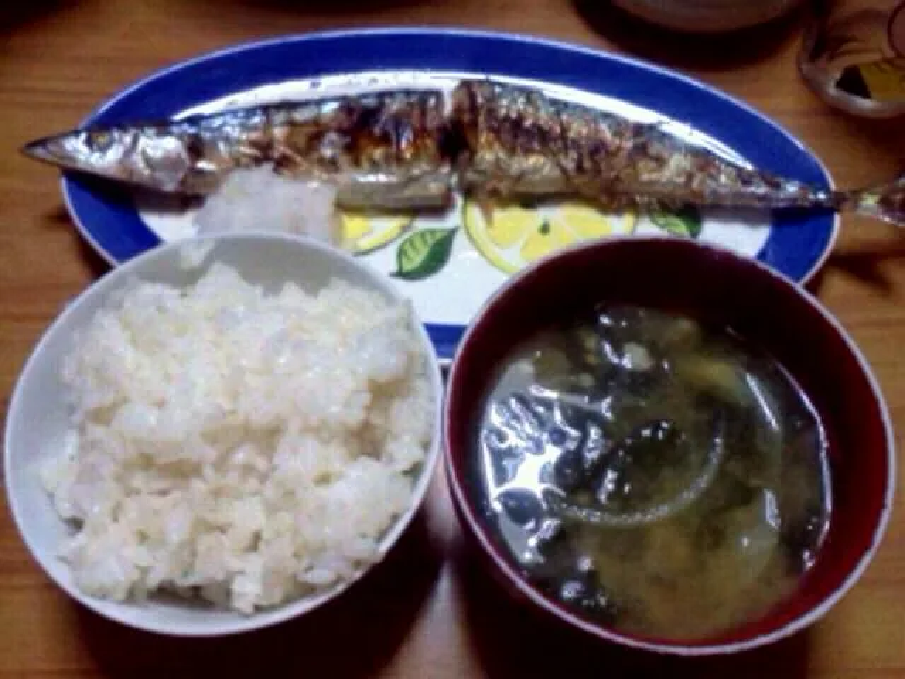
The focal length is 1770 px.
[INFO] the cooked white rice near (238, 439) width, estimated: 0.101 metres.
[INFO] the red lacquer soup bowl near (733, 310) aperture needed: 0.115 metres.
[INFO] depth of the red lacquer soup bowl near (733, 310): 0.472 metres.
